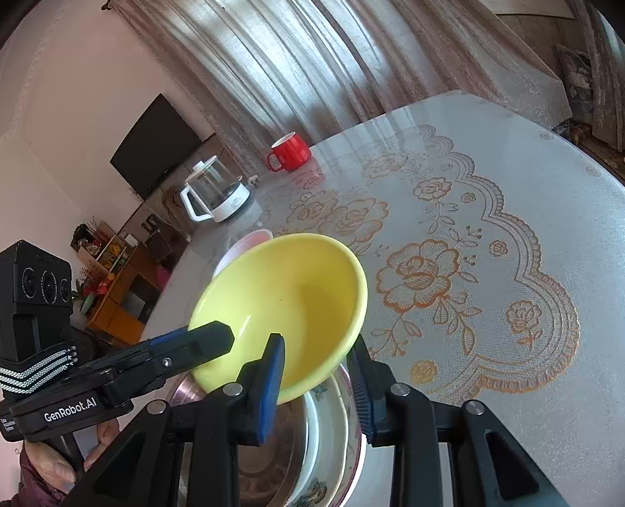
- Which is farther from the spot the photo was taken from, the spot at <365, 235> or the spot at <339, 432>?
= spot at <365, 235>
- Could you estimate how far the spot at <101, 220> is from the camera, in centimeters? Roughly is fine. Number only.
= 245
- What's the camera's distance to the spot at <330, 281>, in centimeters? Roughly is fine. Number only.
= 15
- Estimate the true distance between the spot at <483, 218> and the spot at <337, 411>. [centimeters] Roughly is fine. Number only.
= 25
- For the log: distance between the spot at <330, 281> and the spot at <365, 235>, in centimeters? Roughly is fine. Number only.
= 19
- Is the spot at <483, 218> in excess of 11 centimeters from the lens? (Y/N)
= Y
- So how far away from us is the spot at <161, 238> in this picture, in centimeters? Roughly is fine. Number only.
= 242
